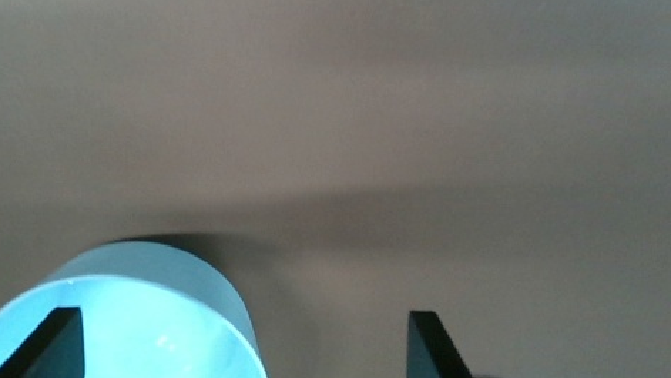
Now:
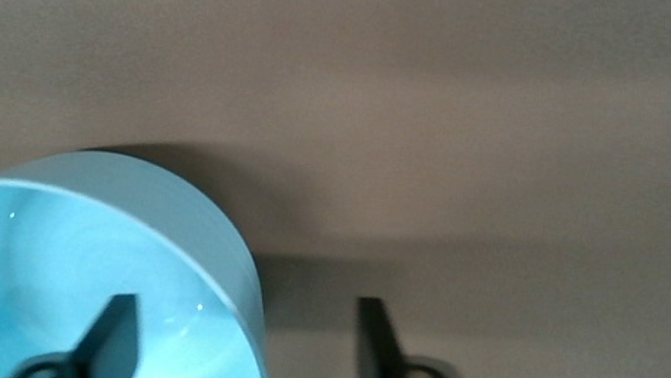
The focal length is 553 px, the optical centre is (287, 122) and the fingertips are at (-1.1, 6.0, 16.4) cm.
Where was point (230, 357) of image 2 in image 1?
[233, 373]
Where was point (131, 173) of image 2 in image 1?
[149, 251]
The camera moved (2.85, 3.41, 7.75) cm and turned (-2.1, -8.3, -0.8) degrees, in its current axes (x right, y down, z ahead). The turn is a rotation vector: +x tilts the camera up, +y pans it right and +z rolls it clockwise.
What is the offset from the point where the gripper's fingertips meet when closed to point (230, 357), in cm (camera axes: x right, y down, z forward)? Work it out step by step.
In image 1: (233, 373)
Lens distortion: small
Without the rotation = (233, 373) rotated by (2.1, 8.3, 0.8) degrees = (310, 348)
Disparity in x = 310 − 230 = 80 px
Pixels from centre = 310 − 287 = 23 px
Depth = (focal length × move right − pixels from centre × move ahead) / disparity = (553 × 2.85 − 23 × 7.75) / 80 = (1576.05 − 178.25) / 80 = 1397.8 / 80 = 17.5 cm
Right of the camera = (x − centre x) × depth / focal length = (230 − 287) × 17.5 / 553 = -1.8 cm
Down from the camera = (y − centre y) × depth / focal length = (357 − 122) × 17.5 / 553 = 7.4 cm
From the fingertips = (right, down, depth) − fingertips = (-1.8, 7.4, 17.5) − (-1.1, 6.0, 16.4) = (-0.7, 1.4, 1.1) cm
Would closing now pinch that exact spot? maybe
